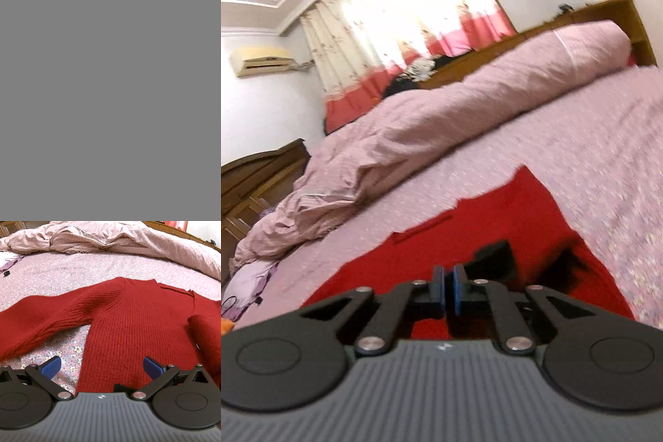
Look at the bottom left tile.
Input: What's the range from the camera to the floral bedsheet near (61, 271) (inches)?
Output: 14.9
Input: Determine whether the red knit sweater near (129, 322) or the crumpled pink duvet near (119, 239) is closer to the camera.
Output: red knit sweater
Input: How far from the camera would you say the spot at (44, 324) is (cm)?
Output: 16.6
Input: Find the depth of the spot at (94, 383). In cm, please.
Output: 15.6
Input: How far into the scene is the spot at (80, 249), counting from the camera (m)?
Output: 0.523
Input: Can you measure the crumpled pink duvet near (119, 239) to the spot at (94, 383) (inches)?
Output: 24.3
